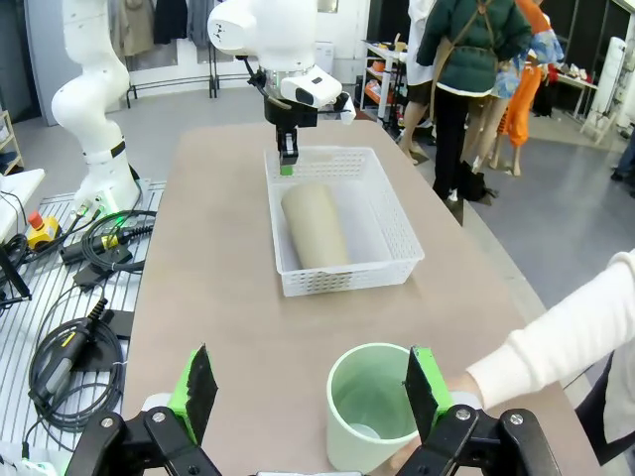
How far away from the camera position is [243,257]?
0.584m

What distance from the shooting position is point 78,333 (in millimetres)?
549

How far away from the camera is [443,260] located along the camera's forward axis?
0.604 metres

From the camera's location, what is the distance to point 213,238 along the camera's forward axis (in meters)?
0.614

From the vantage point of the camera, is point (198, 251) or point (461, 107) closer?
point (198, 251)

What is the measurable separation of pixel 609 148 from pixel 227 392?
5451 millimetres

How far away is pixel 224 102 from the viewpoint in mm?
3448

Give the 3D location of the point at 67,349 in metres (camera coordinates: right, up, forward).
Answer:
(-0.449, -0.175, 0.522)

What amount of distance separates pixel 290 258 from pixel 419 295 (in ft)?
0.703

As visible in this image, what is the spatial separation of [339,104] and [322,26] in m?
3.623

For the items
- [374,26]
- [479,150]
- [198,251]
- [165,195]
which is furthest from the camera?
[374,26]

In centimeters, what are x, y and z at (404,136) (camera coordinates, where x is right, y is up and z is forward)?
(64.1, 85.8, 253.8)

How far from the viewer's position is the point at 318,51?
343.7 cm

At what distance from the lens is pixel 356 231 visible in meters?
0.648

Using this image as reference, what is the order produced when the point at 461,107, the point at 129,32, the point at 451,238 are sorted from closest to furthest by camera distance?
1. the point at 451,238
2. the point at 461,107
3. the point at 129,32

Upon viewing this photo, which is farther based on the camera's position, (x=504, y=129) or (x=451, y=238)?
(x=504, y=129)

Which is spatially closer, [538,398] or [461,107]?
[538,398]

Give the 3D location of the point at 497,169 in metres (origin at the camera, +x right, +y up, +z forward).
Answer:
(1.497, 0.691, 2.703)

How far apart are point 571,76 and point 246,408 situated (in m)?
5.500

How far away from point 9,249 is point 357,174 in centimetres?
91.6

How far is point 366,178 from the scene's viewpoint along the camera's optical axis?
0.702 meters

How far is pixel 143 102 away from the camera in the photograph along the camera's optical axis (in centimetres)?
350.0

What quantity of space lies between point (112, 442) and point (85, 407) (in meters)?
0.588
